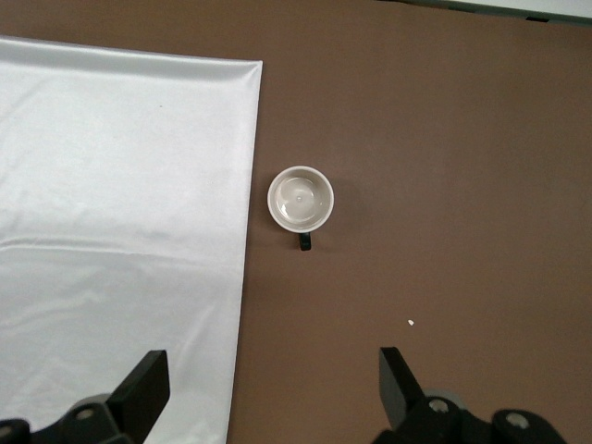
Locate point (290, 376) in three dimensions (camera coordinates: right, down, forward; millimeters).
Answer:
(-13, 264, 618)

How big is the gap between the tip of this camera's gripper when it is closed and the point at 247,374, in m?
0.50

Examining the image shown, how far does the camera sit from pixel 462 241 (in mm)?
606

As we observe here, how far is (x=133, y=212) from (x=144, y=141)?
119mm

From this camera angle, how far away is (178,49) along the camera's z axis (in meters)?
0.58

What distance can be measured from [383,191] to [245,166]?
0.23 m

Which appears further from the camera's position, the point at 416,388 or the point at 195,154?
the point at 195,154

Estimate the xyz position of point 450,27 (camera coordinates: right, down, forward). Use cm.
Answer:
(25.1, -32.3, 58.3)

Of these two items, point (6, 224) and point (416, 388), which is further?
point (6, 224)

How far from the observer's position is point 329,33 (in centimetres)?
58.1

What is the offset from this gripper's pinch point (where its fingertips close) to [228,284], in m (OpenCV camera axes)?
(-0.106, 0.043, 0.440)

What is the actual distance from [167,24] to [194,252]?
14.77 inches

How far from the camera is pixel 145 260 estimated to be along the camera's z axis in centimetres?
59.9

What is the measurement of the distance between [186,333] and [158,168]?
0.923 feet

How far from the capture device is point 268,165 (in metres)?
0.59

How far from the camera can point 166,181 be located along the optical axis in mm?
591

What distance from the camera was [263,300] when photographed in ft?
2.00

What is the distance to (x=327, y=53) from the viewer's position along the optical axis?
58.3 centimetres

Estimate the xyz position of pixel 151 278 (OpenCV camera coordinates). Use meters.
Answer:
(-0.248, 0.093, 0.601)

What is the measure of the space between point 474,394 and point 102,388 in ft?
2.13

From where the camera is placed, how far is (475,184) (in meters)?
0.60

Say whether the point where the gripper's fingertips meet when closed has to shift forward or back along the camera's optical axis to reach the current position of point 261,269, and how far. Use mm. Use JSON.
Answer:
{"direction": "forward", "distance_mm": 442}

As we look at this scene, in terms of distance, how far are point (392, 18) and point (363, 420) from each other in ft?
2.24

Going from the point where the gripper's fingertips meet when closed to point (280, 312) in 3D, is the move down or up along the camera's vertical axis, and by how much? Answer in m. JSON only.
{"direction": "down", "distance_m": 0.092}
